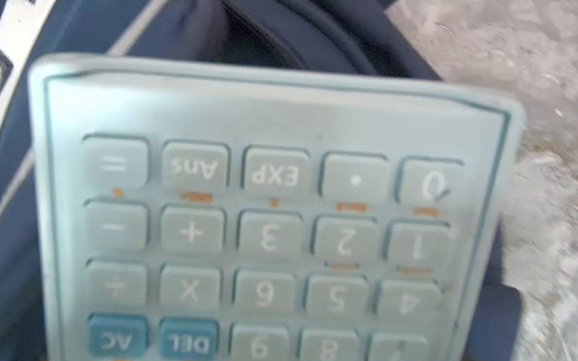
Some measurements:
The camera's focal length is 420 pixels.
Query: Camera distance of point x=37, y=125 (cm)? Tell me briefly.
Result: Around 6.2 centimeters.
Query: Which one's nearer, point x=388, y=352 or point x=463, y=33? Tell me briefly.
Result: Point x=388, y=352, it seems.
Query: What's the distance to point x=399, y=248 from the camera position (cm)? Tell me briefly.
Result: I'd estimate 7.5 centimeters.
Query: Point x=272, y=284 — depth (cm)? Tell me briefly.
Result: Its depth is about 7.4 centimeters.
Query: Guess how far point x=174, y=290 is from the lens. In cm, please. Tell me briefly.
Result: Maybe 7.2 centimeters.
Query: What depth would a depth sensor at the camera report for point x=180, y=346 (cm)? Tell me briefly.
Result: That's 7.6 centimeters.
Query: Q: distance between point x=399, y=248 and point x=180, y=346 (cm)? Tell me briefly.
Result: 4.1 centimeters or so.
